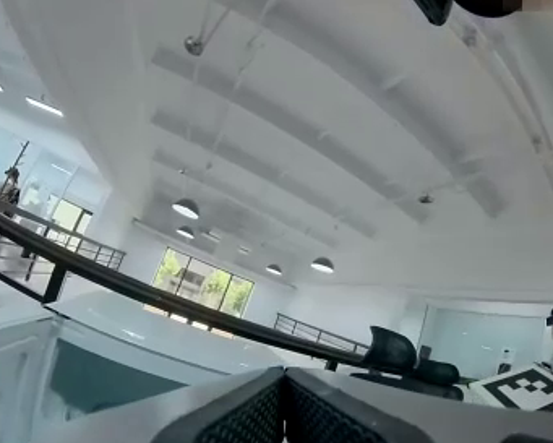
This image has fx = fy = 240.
Query: Which lies at the greater depth: the surface at [206, 70] or the surface at [330, 70]?
Result: The surface at [206, 70]
Query: Which lies at the greater depth: the surface at [206, 138] or the surface at [313, 114]?
Result: The surface at [206, 138]
Query: Which lies at the greater depth: the surface at [273, 150] or the surface at [482, 167]?
Result: The surface at [273, 150]
Query: From where this photo was taken, how far away is the surface at [490, 275]? Answer in cm. Roughly is fine.
Result: 301 centimetres
Query: How far does the surface at [313, 114] sit from the surface at [330, 70]? Answer in cm. Roughly is fine.
Result: 98 centimetres
Query: Estimate how far the surface at [482, 167] lies from the surface at [273, 150] in the physical scene. Answer in cm. Roughly is fine.
Result: 326 centimetres
